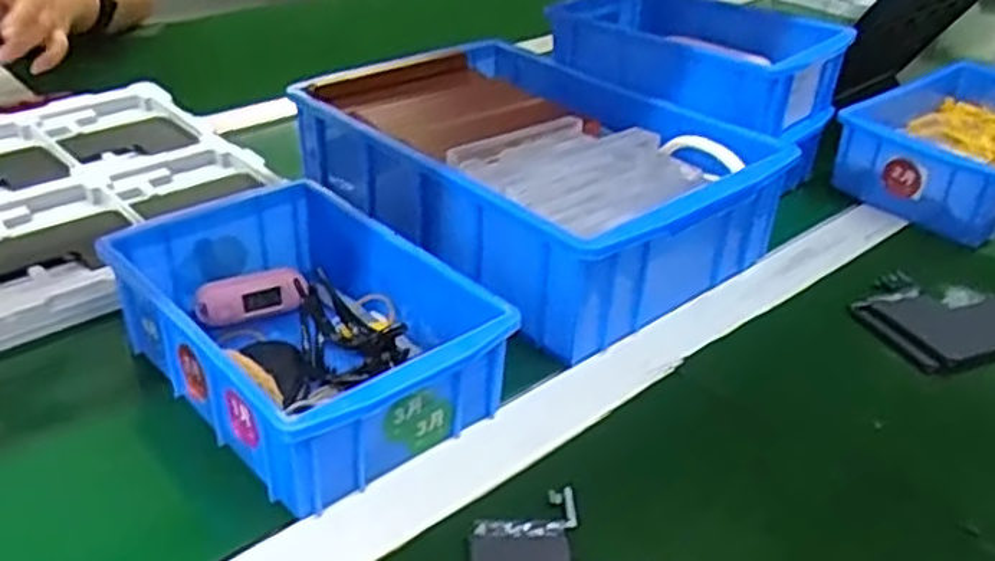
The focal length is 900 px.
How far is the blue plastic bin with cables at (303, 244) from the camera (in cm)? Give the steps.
Edges: (188, 208), (419, 455)
Actual size ≈ 17.7 cm
Apparent size = √((419 − 188)² + (455 − 208)²) = 338 px
Distance from the camera = focal length × actual size / apparent size = 900 × 17.7 / 338 = 47.1 cm
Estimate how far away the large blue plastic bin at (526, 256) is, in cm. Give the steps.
Edges: (288, 86), (760, 257)
Actual size ≈ 34.7 cm
Apparent size = √((760 − 288)² + (257 − 86)²) = 502 px
Distance from the camera = focal length × actual size / apparent size = 900 × 34.7 / 502 = 62.2 cm
